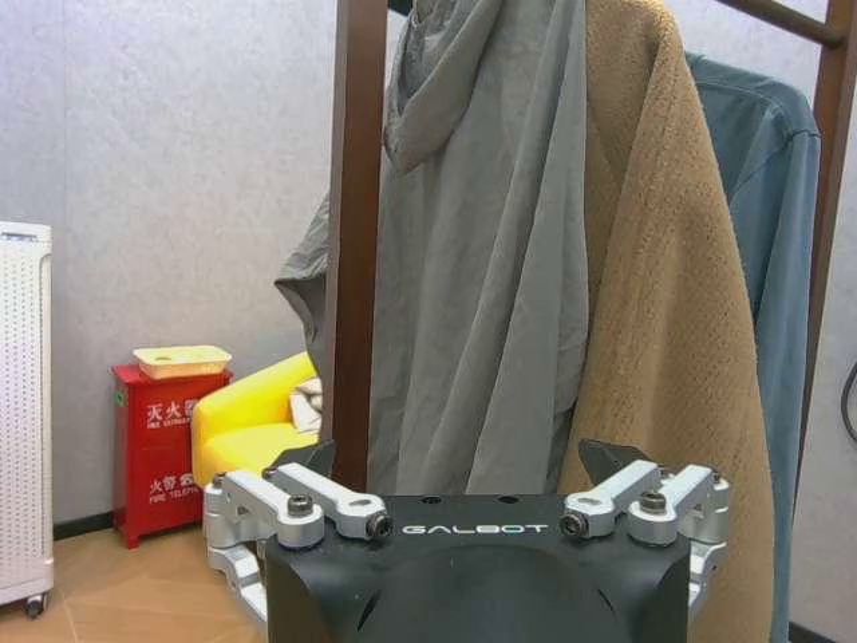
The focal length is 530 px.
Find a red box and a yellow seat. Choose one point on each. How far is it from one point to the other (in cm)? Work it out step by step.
Red box: pixel (166, 448), depth ~ 166.6 cm
Yellow seat: pixel (253, 423), depth ~ 168.9 cm
Difference in the image plane ~ 28.1 cm
Depth difference = 168.9 - 166.6 = 2.3 cm
Straight-line distance = sqrt(difference in the image plane**2 + depth difference**2) = sqrt(28.1**2 + 2.3**2) = 28.2 cm
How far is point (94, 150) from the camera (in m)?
1.745
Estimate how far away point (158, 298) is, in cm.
192.1
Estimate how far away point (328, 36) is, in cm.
219.1
